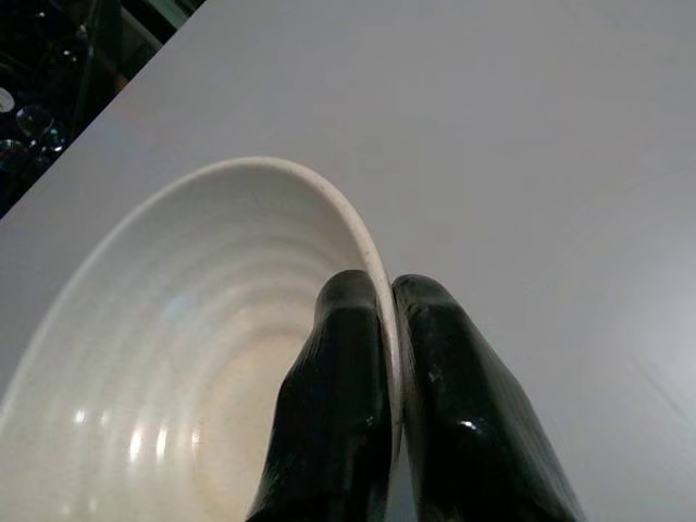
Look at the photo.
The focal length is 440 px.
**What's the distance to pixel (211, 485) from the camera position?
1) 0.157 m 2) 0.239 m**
1

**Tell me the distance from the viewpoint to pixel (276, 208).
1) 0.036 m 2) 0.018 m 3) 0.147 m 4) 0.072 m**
3

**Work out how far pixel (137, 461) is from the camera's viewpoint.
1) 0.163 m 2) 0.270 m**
1

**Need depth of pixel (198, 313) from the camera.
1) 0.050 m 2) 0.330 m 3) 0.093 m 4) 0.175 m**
4

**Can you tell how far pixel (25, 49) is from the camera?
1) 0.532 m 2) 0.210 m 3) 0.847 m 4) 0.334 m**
3

